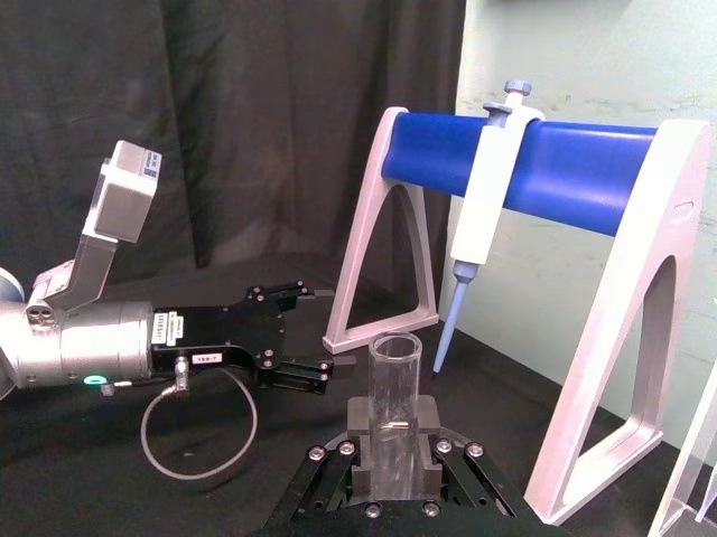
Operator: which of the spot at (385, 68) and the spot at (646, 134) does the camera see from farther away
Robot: The spot at (385, 68)
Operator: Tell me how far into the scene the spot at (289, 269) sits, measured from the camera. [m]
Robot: 0.761 m
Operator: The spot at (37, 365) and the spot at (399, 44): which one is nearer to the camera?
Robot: The spot at (37, 365)
